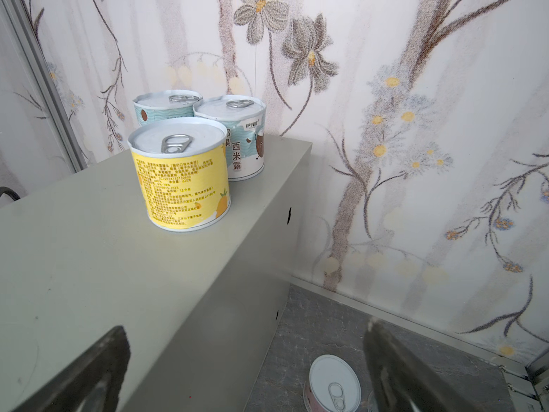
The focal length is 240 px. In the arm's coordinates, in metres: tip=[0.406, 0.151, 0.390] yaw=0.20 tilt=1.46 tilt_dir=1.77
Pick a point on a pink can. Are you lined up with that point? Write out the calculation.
Pink can: pixel (332, 394)
Spot straight below the gripper: (243, 379)
Error right in the picture: about 0.129 m
Error up in the picture: about 0.099 m, ignoring height (the point only appears below the landing spot because of the viewpoint)
Picture right, in the arm's axes = (cos(yaw), sin(yaw)) = (cos(0.20), sin(0.20)) = (0.980, 0.199)
Picture up, in the arm's axes = (-sin(yaw), cos(yaw)) = (-0.199, 0.980)
Move = error right * picture right + error up * picture up = 0.129 * (0.980, 0.199) + 0.099 * (-0.199, 0.980) = (0.107, 0.123) m
Target = tip + move = (0.406, 0.151) + (0.107, 0.123) = (0.513, 0.274) m
Length of the move = sqrt(0.107^2 + 0.123^2) = 0.163 m
Lined up (within 0.02 m)? 0.163 >= 0.02, so no
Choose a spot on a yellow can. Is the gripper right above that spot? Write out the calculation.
Yellow can: pixel (179, 146)
Spot straight below the gripper: (243, 379)
Error right in the picture: about -0.045 m
Error up in the picture: about 0.114 m
Picture right, in the arm's axes = (cos(yaw), sin(yaw)) = (cos(0.20), sin(0.20)) = (0.980, 0.199)
Picture up, in the arm's axes = (-sin(yaw), cos(yaw)) = (-0.199, 0.980)
Move = error right * picture right + error up * picture up = -0.045 * (0.980, 0.199) + 0.114 * (-0.199, 0.980) = (-0.067, 0.103) m
Target = tip + move = (0.406, 0.151) + (-0.067, 0.103) = (0.339, 0.254) m
Length of the move = sqrt((-0.067)^2 + 0.103^2) = 0.123 m
Lined up (within 0.02 m)? 0.123 >= 0.02, so no
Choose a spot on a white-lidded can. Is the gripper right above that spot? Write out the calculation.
White-lidded can: pixel (162, 105)
Spot straight below the gripper: (243, 379)
Error right in the picture: about -0.084 m
Error up in the picture: about 0.218 m
Picture right, in the arm's axes = (cos(yaw), sin(yaw)) = (cos(0.20), sin(0.20)) = (0.980, 0.199)
Picture up, in the arm's axes = (-sin(yaw), cos(yaw)) = (-0.199, 0.980)
Move = error right * picture right + error up * picture up = -0.084 * (0.980, 0.199) + 0.218 * (-0.199, 0.980) = (-0.126, 0.197) m
Target = tip + move = (0.406, 0.151) + (-0.126, 0.197) = (0.280, 0.348) m
Length of the move = sqrt((-0.126)^2 + 0.197^2) = 0.234 m
Lined up (within 0.02 m)? 0.234 >= 0.02, so no
